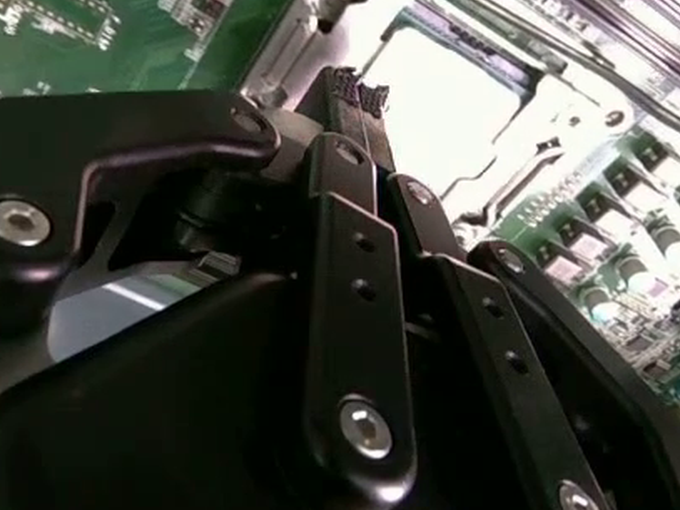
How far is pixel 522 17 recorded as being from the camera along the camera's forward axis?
0.158 meters

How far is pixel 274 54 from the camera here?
0.156 m

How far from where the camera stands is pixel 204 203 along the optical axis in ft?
0.363

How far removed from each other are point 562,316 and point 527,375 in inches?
1.23

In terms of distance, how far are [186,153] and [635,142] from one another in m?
0.135

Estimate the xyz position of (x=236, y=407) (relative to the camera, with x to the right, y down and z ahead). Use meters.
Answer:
(-0.011, 0.016, 0.072)

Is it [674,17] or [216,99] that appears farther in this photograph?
[674,17]

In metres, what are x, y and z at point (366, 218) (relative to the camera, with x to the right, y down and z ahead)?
(0.004, -0.006, 0.105)

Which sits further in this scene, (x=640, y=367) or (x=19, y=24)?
(x=640, y=367)

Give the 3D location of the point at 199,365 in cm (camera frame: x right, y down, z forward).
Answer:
(-1.6, 1.2, 7.4)

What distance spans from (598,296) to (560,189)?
4.3cm

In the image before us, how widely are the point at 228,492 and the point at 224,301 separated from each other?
27 mm

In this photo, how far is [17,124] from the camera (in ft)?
0.271

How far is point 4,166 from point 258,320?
36mm

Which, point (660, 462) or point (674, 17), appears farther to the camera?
point (674, 17)

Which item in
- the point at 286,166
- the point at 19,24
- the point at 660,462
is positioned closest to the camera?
the point at 660,462

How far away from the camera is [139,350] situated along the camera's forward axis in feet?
0.235

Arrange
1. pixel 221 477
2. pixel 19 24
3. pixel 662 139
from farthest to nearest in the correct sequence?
1. pixel 662 139
2. pixel 19 24
3. pixel 221 477

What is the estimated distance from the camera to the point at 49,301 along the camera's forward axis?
74mm

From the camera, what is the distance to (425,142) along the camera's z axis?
0.172m

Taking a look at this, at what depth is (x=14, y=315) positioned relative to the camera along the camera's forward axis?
71 millimetres

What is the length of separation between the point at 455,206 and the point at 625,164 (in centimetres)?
4.9

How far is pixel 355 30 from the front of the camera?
15.2 cm
